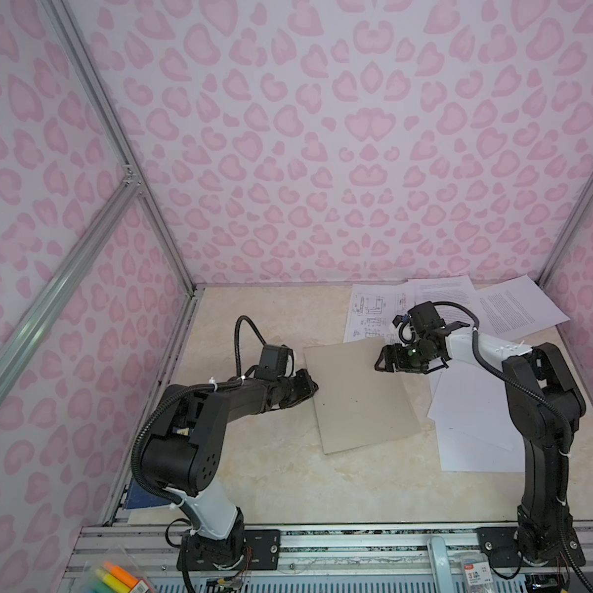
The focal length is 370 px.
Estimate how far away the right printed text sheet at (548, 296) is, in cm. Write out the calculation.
True size: about 20.5 cm
Endpoints: (527, 274), (570, 319)
Size in the image = sqrt((570 - 527)^2 + (319 - 274)^2) = 62 px
Depth = focal length * true size / size in the image = 370 * 20.5 / 62 = 122.3 cm
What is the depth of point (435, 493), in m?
0.821
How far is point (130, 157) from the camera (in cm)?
90.6
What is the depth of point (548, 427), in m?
0.540
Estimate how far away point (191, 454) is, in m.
0.475
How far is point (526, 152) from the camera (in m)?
0.938
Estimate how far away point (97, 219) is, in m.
0.822
